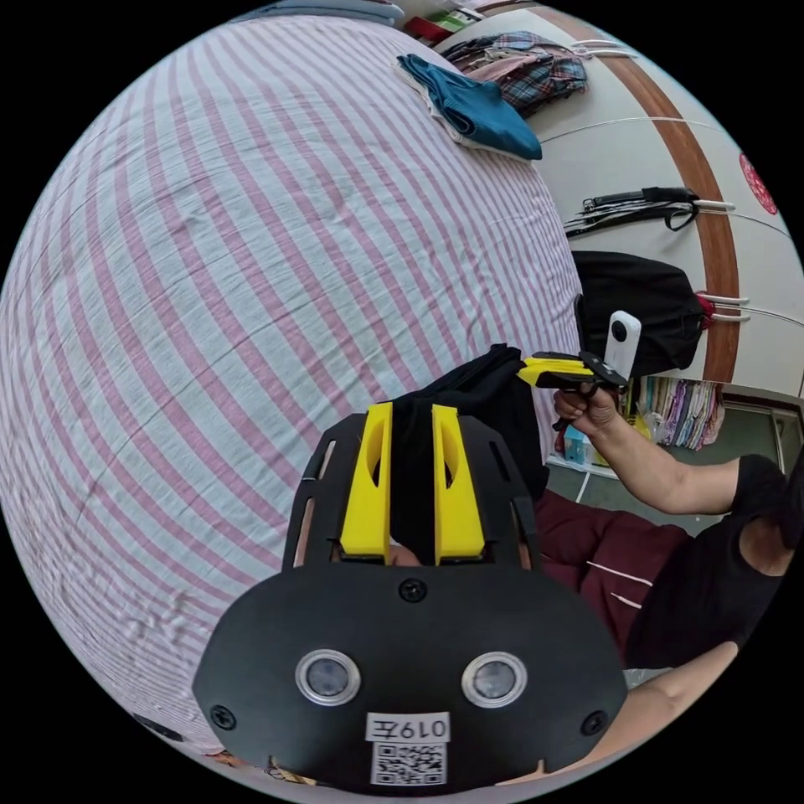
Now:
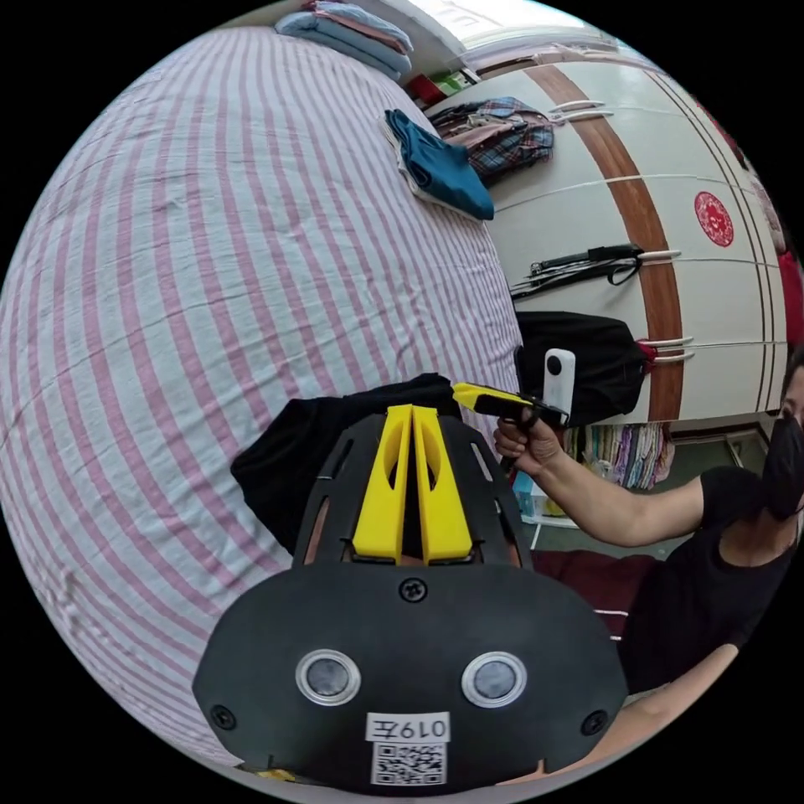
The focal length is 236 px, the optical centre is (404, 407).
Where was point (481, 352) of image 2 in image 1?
[545, 310]
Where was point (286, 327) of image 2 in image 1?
[359, 326]
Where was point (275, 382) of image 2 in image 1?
[357, 385]
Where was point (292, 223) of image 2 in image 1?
[337, 205]
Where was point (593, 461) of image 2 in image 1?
[646, 412]
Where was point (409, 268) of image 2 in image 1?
[468, 230]
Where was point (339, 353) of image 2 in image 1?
[413, 342]
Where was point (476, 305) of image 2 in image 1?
[537, 258]
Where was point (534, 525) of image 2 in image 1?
[583, 473]
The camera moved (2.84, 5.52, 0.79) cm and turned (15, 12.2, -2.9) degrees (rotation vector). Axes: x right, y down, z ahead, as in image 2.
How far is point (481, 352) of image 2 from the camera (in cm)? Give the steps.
In image 1: (545, 310)
Lens distortion: too large to triangulate
Depth by eye ≈ 50.3 cm
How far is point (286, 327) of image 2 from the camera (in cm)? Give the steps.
In image 1: (359, 326)
Lens distortion: too large to triangulate
Depth by eye ≈ 20.7 cm
